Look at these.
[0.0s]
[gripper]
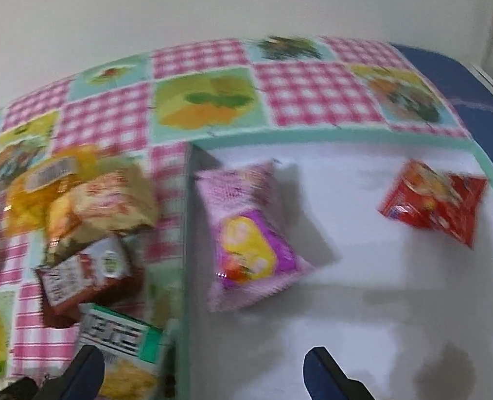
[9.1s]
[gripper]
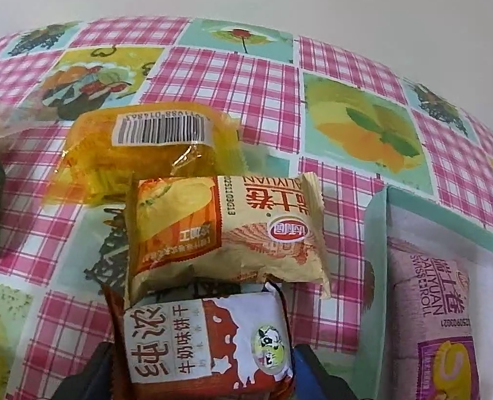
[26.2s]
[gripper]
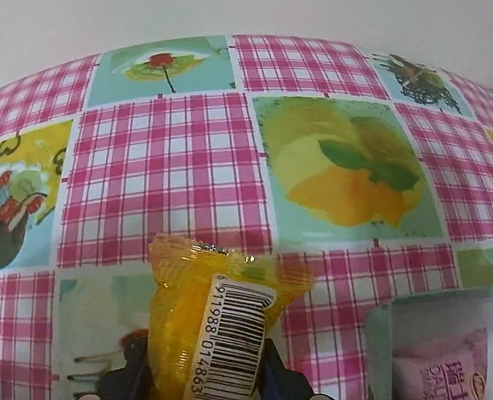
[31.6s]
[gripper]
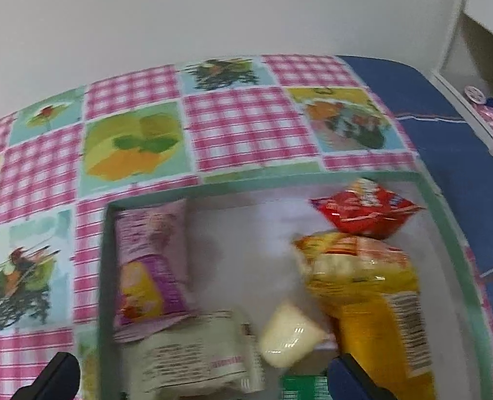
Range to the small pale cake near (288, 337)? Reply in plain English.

The scene depth at the small pale cake near (288, 337) is 16.5 cm.

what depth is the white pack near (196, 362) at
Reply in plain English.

The distance between the lens and the white pack near (196, 362) is 15.7 cm.

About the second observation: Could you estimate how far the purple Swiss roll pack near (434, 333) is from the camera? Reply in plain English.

The purple Swiss roll pack near (434, 333) lies at roughly 10.3 cm from the camera.

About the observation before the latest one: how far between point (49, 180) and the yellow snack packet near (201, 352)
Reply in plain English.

Between point (49, 180) and the yellow snack packet near (201, 352), the distance is 15.8 cm.

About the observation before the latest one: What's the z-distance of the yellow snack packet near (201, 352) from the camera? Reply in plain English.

The distance from the camera to the yellow snack packet near (201, 352) is 8.9 cm.

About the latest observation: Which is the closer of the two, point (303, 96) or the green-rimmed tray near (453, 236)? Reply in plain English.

Between point (303, 96) and the green-rimmed tray near (453, 236), the one closer to the camera is the green-rimmed tray near (453, 236).

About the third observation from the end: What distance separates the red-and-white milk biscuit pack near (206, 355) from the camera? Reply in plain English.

Relative to the camera, the red-and-white milk biscuit pack near (206, 355) sits at a depth of 9.7 cm.

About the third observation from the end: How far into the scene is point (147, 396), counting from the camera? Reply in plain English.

Point (147, 396) sits 8.5 cm from the camera.

